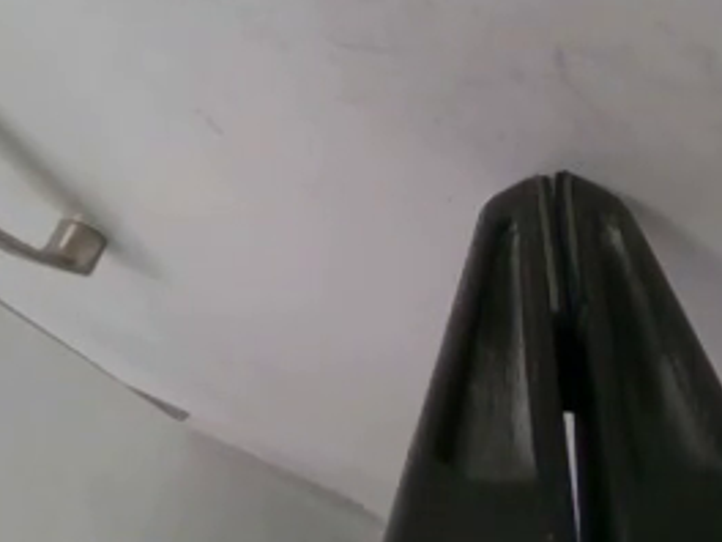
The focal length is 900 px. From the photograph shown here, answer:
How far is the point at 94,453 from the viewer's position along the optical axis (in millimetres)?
959

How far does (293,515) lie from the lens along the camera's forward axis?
0.869 meters

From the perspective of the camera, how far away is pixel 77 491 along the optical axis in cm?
94.7

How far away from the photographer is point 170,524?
909 mm

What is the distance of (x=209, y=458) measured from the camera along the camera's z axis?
913mm

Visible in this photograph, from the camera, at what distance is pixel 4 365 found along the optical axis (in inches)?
40.36
